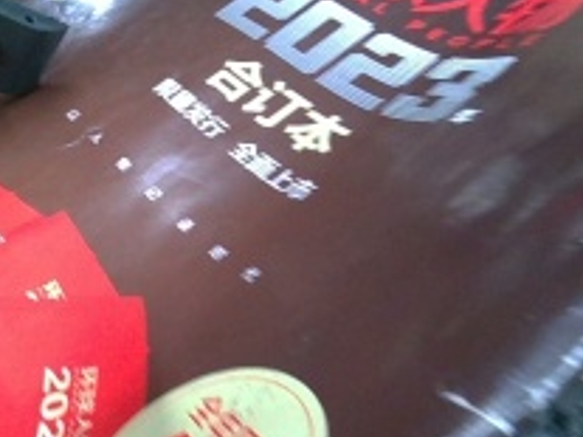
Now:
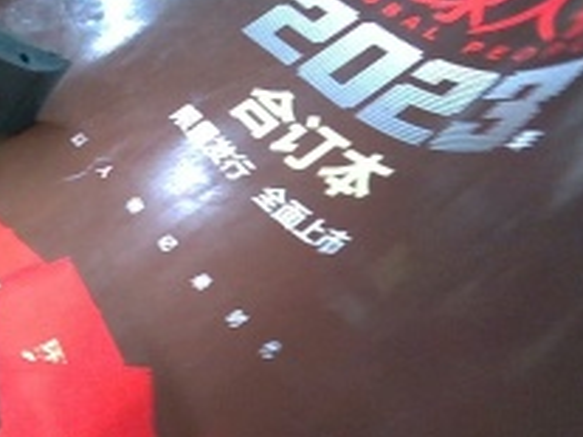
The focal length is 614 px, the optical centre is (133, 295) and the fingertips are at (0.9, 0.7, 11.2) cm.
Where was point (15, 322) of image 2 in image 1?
[19, 269]
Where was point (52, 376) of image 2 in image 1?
[53, 311]
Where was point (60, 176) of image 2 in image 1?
[57, 145]
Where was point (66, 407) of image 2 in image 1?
[66, 335]
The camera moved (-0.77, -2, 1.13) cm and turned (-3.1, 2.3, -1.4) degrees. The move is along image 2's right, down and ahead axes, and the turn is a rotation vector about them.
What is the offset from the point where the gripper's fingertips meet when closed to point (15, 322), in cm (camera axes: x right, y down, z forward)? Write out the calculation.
In image 1: (19, 269)
Lens distortion: small
With the camera's turn undone = (19, 269) rotated by (3.1, -2.3, 1.4) degrees = (-6, 232)
Shift in y = 232 − 322 = -90 px
Pixels from centre = 232 − 295 = -63 px
Depth = (focal length × move down − pixels from centre × move ahead) / shift = (614 × (-2) − (-63) × 1.13) / (-90) = (-1228 − (-71.19)) / (-90) = -1156.81 / (-90) = 12.9 cm
Right of the camera = (x − centre x) × depth / focal length = (15 − 133) × 12.9 / 614 = -2.5 cm
Down from the camera = (y − centre y) × depth / focal length = (322 − 295) × 12.9 / 614 = 0.6 cm
Offset = (right, down, depth) − fingertips = (-2.5, 0.6, 12.9) − (0.9, 0.7, 11.2) = (-3.4, -0.1, 1.7) cm
Would the fingertips close on that exact spot? no
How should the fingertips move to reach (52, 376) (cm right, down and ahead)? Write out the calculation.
In image 1: (53, 311)
Lens distortion: small
With the camera's turn undone = (53, 311) rotated by (3.1, -2.3, 1.4) degrees = (28, 275)
Shift in y = 275 − 376 = -101 px
Pixels from centre = 275 − 295 = -20 px
Depth = (focal length × move down − pixels from centre × move ahead) / shift = (614 × (-2) − (-20) × 1.13) / (-101) = (-1228 − (-22.6)) / (-101) = -1205.4 / (-101) = 11.9 cm
Right of the camera = (x − centre x) × depth / focal length = (52 − 133) × 11.9 / 614 = -1.6 cm
Down from the camera = (y − centre y) × depth / focal length = (376 − 295) × 11.9 / 614 = 1.6 cm
Offset = (right, down, depth) − fingertips = (-1.6, 1.6, 11.9) − (0.9, 0.7, 11.2) = (-2.5, 0.9, 0.7) cm
Would the fingertips close on that exact spot? maybe
